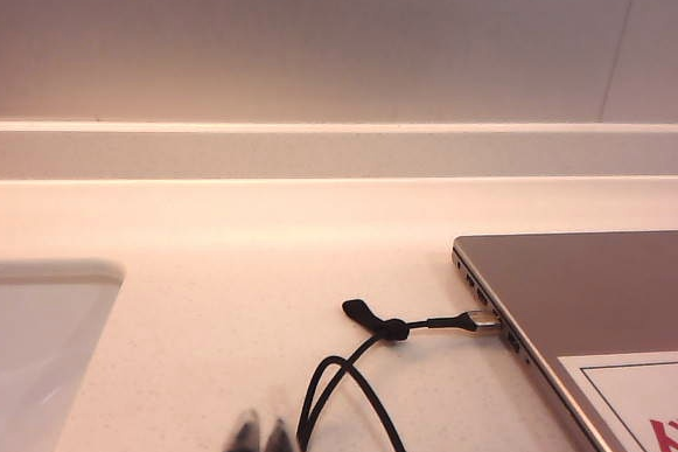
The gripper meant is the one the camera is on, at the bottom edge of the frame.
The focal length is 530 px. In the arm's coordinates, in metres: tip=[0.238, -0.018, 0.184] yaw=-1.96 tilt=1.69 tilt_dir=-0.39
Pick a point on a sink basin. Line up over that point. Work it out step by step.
Sink basin: pixel (1, 355)
Going straight down, the gripper lands: below the image
Error right in the image ~ -0.159 m
Error up in the image ~ 0.166 m
Image right, in the arm's axes = (cos(yaw), sin(yaw)) = (cos(-1.96), sin(-1.96)) = (-0.379, -0.925)
Image up, in the arm's axes = (-sin(yaw), cos(yaw)) = (0.925, -0.379)
Move = error right * image right + error up * image up = -0.159 * (-0.379, -0.925) + 0.166 * (0.925, -0.379) = (0.214, 0.084) m
Target = tip + move = (0.238, -0.018) + (0.214, 0.084) = (0.452, 0.066) m
Length of the move = sqrt(0.214**2 + 0.084**2) = 0.230 m
Lined up to begin with (within 0.02 m)? 0.230 >= 0.02, so no
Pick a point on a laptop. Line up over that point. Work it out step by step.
Laptop: pixel (585, 297)
Going straight down, the gripper lands: below the image
Error right in the image ~ 0.167 m
Error up in the image ~ 0.199 m
Image right, in the arm's axes = (cos(yaw), sin(yaw)) = (cos(-1.96), sin(-1.96)) = (-0.379, -0.925)
Image up, in the arm's axes = (-sin(yaw), cos(yaw)) = (0.925, -0.379)
Move = error right * image right + error up * image up = 0.167 * (-0.379, -0.925) + 0.199 * (0.925, -0.379) = (0.121, -0.230) m
Target = tip + move = (0.238, -0.018) + (0.121, -0.230) = (0.359, -0.248) m
Length of the move = sqrt(0.121**2 + (-0.230)**2) = 0.260 m
Lined up to begin with (within 0.02 m)? 0.260 >= 0.02, so no
